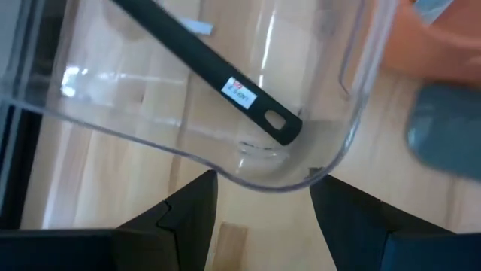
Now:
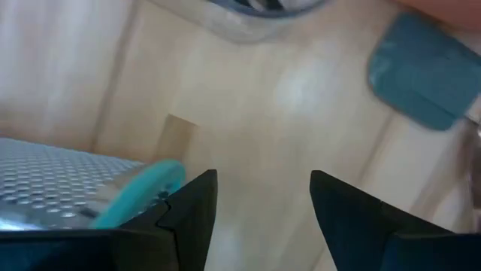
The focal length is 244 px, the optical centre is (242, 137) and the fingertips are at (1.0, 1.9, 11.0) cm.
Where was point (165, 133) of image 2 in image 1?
[221, 241]
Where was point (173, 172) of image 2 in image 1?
out of view
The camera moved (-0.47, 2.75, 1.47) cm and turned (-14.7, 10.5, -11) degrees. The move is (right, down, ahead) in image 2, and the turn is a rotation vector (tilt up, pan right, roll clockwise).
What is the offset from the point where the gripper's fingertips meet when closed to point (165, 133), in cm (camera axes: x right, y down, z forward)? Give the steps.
Match in image 1: (221, 241)
Lens distortion: small
Without the rotation = (221, 241) rotated by (14.7, -10.5, 11) degrees = (165, 166)
Disparity in y = 166 - 133 = 33 px
Pixels from centre = 166 - 137 = 29 px
Depth = (focal length * move down - pixels from centre * move ahead) / disparity = (244 * 2.75 - 29 * 1.47) / 33 = (671 - 42.63) / 33 = 628.37 / 33 = 19.0 cm
Right of the camera = (x - centre x) * depth / focal length = (165 - 242) * 19.0 / 244 = -6.0 cm
Down from the camera = (y - centre y) * depth / focal length = (133 - 137) * 19.0 / 244 = -0.3 cm
Offset = (right, down, depth) - fingertips = (-6.0, -0.3, 19.0) - (1.0, 1.9, 11.0) = (-7.0, -2.2, 8.0) cm
Between the fingers? no
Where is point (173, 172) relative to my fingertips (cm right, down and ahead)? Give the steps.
Match in image 1: out of view, so can't triangulate
Depth ≈ 15.5 cm
Right of the camera = (x - centre x) * depth / focal length = (173 - 242) * 15.5 / 244 = -4.4 cm
Down from the camera = (y - centre y) * depth / focal length = (172 - 137) * 15.5 / 244 = 2.2 cm
Offset = (right, down, depth) - fingertips = (-4.4, 2.2, 15.5) - (1.0, 1.9, 11.0) = (-5.4, 0.3, 4.5) cm
Between the fingers? no
